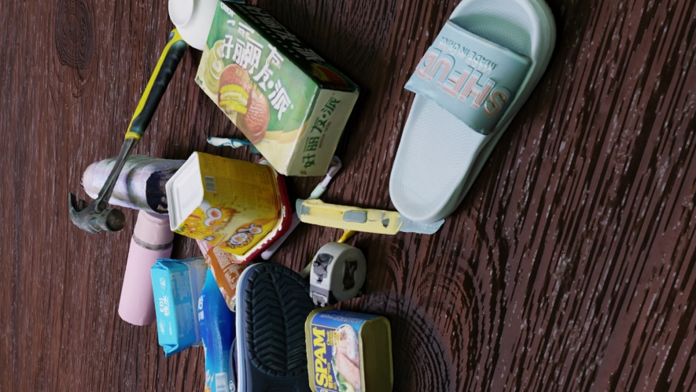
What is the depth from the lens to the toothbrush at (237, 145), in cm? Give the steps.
Edge pixels: (206, 140), (259, 152)
Actual size across the line of sight ≈ 7.1 cm
Size in the image = √((259 − 206)² + (152 − 140)²) = 54 px
Focal length ≈ 720 px
Depth = focal length × actual size ÷ size in the image = 720 × 7.1 ÷ 54 = 94.7 cm
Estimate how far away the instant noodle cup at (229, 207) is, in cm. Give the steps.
Edge pixels: (168, 209), (291, 209)
Actual size across the line of sight ≈ 15.2 cm
Size in the image = 291 − 168 = 123 px
Depth = focal length × actual size ÷ size in the image = 720 × 15.2 ÷ 123 = 89.0 cm
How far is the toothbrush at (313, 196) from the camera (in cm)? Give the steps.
Edge pixels: (340, 159), (265, 260)
Actual size across the line of sight ≈ 15.4 cm
Size in the image = √((340 − 265)² + (260 − 159)²) = 126 px
Depth = focal length × actual size ÷ size in the image = 720 × 15.4 ÷ 126 = 88.0 cm
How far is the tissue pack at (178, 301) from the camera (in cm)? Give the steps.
Edge pixels: (167, 258), (169, 356)
Actual size across the line of sight ≈ 14.1 cm
Size in the image = √((169 − 167)² + (356 − 258)²) = 98 px
Depth = focal length × actual size ÷ size in the image = 720 × 14.1 ÷ 98 = 103.6 cm
